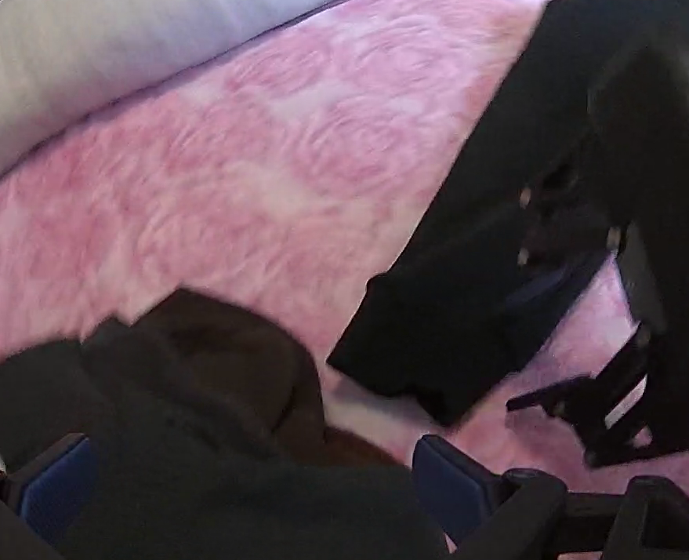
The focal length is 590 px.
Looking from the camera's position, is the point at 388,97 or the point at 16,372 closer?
the point at 16,372

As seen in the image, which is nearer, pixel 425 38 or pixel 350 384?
pixel 350 384

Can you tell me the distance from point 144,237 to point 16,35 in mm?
359

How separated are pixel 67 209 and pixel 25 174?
0.11 metres

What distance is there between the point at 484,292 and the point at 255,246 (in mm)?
172

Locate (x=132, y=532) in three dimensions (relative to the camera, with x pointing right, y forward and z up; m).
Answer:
(-0.066, 0.167, -0.082)

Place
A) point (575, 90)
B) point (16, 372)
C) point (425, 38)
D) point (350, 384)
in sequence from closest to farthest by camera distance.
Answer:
1. point (16, 372)
2. point (350, 384)
3. point (575, 90)
4. point (425, 38)

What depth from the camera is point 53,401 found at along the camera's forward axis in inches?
8.63

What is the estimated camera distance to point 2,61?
0.55m

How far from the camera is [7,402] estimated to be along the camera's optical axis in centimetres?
21.8

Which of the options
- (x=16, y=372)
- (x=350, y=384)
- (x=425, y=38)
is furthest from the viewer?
(x=425, y=38)

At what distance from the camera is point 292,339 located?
0.33m

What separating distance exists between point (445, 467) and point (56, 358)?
207mm

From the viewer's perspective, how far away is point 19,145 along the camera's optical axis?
55.0 cm

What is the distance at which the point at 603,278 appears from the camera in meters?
0.32

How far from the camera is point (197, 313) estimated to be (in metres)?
0.35

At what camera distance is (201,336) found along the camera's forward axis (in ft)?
1.09

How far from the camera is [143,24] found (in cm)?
54.9

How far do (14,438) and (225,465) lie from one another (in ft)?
0.29

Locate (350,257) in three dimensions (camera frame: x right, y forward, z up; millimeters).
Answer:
(4, 383, 15)

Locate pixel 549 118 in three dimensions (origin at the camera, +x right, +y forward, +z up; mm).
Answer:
(153, 402, 118)
